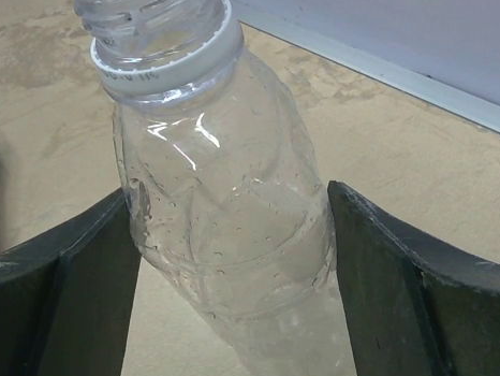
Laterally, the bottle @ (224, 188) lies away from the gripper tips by 4 mm to the left.
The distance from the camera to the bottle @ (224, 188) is 143 mm.
